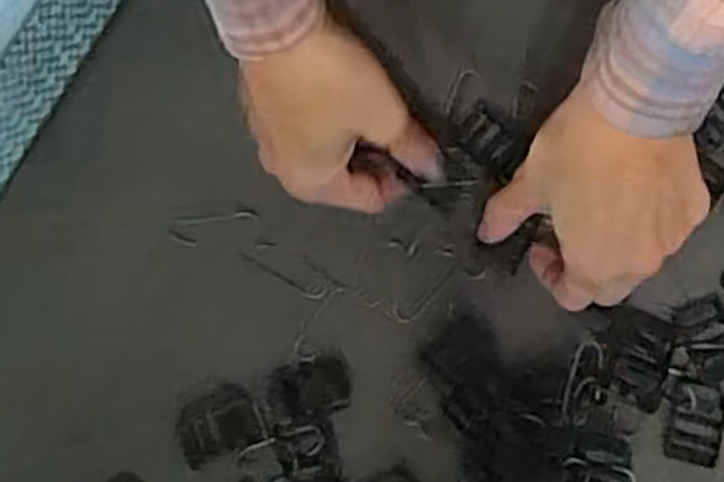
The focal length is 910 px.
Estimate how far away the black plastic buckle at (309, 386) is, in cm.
45.1
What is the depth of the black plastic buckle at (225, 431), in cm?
44.5
